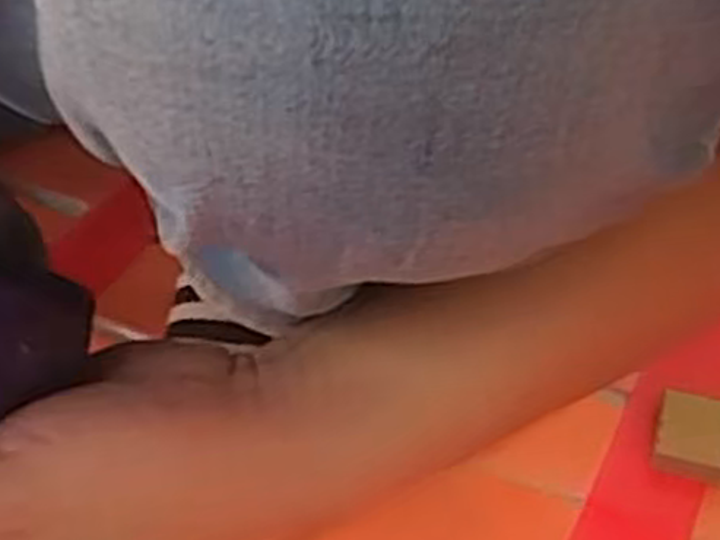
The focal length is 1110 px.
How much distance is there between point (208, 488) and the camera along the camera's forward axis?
27.9 cm

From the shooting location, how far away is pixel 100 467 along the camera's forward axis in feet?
0.906

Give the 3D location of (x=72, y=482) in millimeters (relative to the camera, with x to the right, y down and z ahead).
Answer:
(-68, 50, 275)

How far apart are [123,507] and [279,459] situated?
0.040 meters

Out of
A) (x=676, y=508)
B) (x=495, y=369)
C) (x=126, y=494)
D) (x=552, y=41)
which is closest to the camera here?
(x=552, y=41)

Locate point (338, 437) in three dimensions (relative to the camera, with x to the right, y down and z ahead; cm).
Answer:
(-0.6, 4.5, 30.4)

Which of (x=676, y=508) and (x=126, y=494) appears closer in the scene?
(x=126, y=494)

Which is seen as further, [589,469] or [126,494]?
[589,469]

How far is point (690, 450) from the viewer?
0.472 m

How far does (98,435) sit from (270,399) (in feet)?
0.157

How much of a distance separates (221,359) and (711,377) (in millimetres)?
275

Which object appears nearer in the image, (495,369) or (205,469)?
(205,469)

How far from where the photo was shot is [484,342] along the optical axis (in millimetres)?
331

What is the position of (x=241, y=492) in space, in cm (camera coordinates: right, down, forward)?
(-2.9, 5.5, 28.2)

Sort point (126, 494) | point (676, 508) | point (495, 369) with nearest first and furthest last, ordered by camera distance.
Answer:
point (126, 494) → point (495, 369) → point (676, 508)

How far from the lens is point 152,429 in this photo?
28.3 cm

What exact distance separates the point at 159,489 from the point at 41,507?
0.027 meters

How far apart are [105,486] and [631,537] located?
0.805 ft

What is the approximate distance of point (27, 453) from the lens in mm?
278

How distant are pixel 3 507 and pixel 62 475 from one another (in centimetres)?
1.5

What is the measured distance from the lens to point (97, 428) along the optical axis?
0.923ft

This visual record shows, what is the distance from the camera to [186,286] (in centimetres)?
48.4

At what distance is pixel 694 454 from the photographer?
1.545 feet
